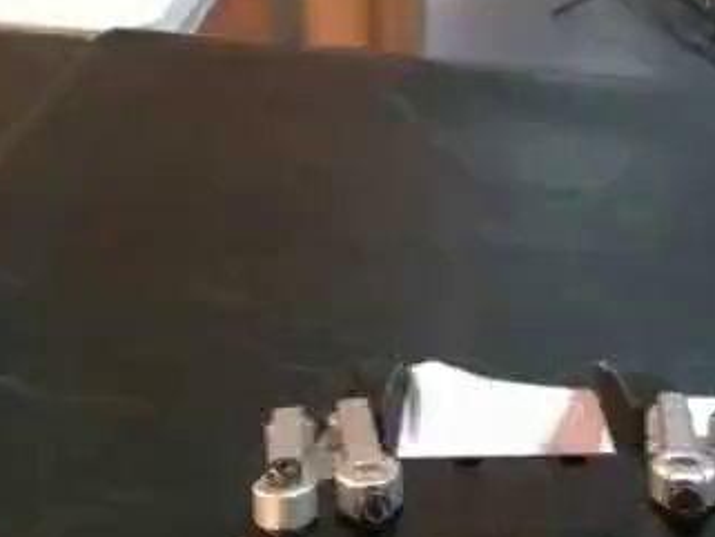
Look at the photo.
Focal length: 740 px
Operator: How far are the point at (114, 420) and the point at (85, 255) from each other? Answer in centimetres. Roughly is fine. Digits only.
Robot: 7
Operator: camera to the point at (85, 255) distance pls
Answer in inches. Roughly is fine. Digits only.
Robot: 11
